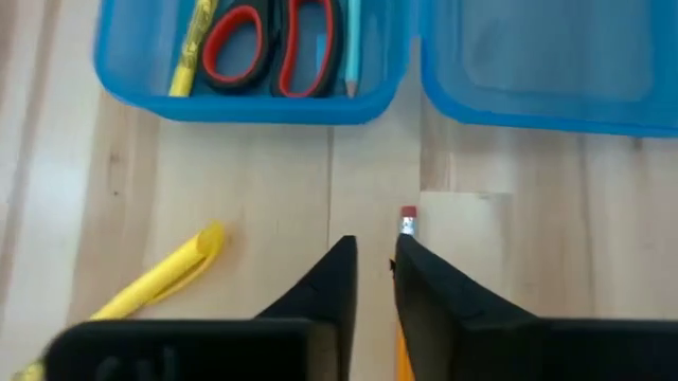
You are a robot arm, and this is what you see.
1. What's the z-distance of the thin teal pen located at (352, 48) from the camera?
17.3 cm
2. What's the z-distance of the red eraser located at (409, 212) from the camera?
16.6 cm
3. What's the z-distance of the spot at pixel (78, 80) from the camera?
19.3 cm
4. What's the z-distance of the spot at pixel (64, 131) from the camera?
18.9 cm
